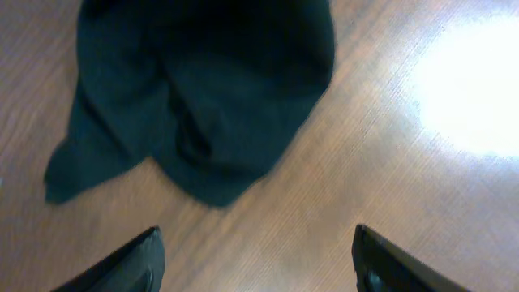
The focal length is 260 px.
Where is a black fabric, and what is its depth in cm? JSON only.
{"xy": [206, 70], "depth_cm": 17.9}
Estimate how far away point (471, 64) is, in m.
0.169
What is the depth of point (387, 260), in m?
0.071
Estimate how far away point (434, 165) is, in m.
0.174
